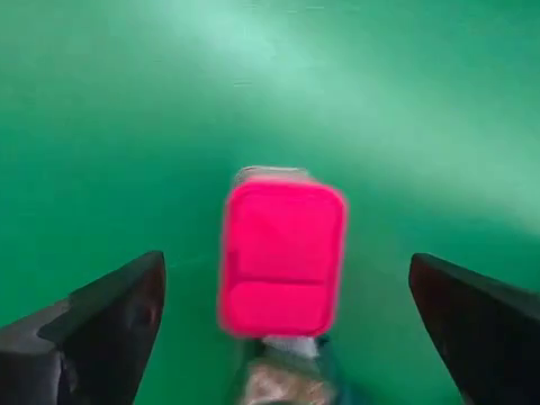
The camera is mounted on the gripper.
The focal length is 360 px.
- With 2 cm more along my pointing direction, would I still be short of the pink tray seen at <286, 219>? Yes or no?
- yes
